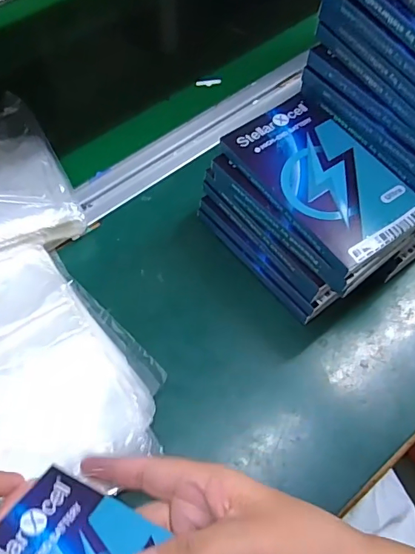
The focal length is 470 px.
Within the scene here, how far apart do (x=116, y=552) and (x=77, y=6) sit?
0.73 meters

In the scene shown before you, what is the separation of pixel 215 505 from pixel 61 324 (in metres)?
0.17

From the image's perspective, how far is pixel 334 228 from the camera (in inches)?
11.97

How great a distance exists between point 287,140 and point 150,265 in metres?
0.15

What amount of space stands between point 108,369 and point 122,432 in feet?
0.15

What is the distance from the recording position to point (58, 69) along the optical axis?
0.77m

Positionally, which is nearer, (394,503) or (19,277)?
(19,277)

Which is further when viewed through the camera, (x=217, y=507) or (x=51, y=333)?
(x=51, y=333)

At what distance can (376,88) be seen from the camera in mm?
307

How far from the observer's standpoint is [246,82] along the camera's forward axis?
50.4 centimetres

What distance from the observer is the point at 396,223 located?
30.1cm

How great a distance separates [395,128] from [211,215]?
0.507ft

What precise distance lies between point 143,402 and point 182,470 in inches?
3.01

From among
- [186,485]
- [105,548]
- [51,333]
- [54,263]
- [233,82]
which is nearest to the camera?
[105,548]

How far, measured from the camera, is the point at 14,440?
296mm

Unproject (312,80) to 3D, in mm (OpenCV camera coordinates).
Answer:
(78, -145, 350)

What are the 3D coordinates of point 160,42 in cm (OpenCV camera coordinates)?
(-8.4, -41.5, 84.1)

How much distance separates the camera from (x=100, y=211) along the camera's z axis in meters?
0.42

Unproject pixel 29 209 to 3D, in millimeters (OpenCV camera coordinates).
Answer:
(-143, -54, 376)

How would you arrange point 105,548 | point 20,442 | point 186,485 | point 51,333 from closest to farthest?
point 105,548 < point 186,485 < point 20,442 < point 51,333

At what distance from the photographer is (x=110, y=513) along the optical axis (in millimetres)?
225

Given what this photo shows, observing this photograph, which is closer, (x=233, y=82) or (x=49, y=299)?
(x=49, y=299)

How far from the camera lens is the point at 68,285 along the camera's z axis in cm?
36.8
